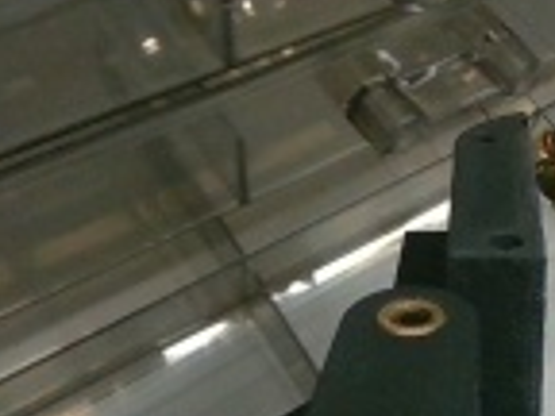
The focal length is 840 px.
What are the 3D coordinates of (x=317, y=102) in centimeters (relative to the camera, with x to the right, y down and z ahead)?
(0.7, -1.7, 13.3)

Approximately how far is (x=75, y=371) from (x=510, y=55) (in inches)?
3.68

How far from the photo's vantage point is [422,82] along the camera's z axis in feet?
0.454

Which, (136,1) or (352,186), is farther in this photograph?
(352,186)

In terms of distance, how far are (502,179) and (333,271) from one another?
9.0 centimetres

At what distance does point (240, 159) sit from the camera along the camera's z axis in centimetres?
13.5

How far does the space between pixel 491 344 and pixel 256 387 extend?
93 mm

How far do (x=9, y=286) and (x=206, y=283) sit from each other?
3.8 cm

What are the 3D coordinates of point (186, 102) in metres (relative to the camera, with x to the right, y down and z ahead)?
(-0.011, -0.014, 0.118)

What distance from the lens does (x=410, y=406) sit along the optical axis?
6.3 centimetres

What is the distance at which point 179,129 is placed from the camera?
0.121m

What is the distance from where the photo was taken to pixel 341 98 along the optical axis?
135 millimetres

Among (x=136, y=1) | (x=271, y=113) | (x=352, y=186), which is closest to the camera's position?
(x=136, y=1)

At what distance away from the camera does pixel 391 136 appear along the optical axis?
0.442 feet

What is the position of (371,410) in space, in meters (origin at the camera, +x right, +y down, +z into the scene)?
(0.007, 0.015, 0.063)

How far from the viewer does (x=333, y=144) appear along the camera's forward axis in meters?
0.144

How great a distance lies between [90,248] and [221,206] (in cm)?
2.1

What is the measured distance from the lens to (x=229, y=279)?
0.538ft

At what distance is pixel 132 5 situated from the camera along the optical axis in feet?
0.331

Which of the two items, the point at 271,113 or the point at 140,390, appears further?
the point at 140,390

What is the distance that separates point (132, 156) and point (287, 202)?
0.120ft

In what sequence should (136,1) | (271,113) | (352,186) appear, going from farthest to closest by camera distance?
(352,186)
(271,113)
(136,1)
